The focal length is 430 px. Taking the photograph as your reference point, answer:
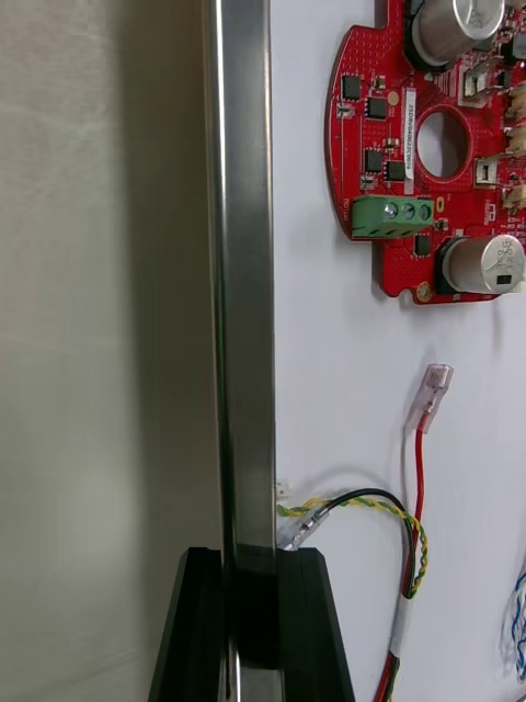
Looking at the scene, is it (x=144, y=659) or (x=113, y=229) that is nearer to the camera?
(x=113, y=229)

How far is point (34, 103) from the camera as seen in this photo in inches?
3.72

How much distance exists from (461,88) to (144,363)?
0.452ft

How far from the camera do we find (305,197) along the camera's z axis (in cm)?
12.9

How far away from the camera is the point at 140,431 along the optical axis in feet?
0.382

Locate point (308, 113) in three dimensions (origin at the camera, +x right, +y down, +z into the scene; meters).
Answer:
(0.016, -0.069, 0.125)

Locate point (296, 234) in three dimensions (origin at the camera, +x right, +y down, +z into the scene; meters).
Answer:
(0.013, -0.035, 0.130)

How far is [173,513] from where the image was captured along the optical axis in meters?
0.125

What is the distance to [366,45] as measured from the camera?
12.8 cm

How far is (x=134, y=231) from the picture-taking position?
0.108 metres

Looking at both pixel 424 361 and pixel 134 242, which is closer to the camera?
pixel 134 242

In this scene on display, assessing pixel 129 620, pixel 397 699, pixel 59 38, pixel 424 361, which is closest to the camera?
pixel 59 38

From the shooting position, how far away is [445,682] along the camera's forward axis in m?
0.199

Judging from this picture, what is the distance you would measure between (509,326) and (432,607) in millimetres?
125

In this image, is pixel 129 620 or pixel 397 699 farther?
pixel 397 699

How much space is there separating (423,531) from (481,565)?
4.8 cm

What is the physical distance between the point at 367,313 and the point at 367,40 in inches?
3.23

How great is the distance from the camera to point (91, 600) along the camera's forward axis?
118 mm

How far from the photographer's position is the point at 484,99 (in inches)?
5.80

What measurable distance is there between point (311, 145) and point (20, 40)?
0.076m

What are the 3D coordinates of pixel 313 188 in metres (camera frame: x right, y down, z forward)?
(0.018, -0.049, 0.130)

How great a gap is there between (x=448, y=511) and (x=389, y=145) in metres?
0.144

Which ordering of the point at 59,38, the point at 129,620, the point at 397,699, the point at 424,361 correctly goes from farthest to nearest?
the point at 397,699
the point at 424,361
the point at 129,620
the point at 59,38
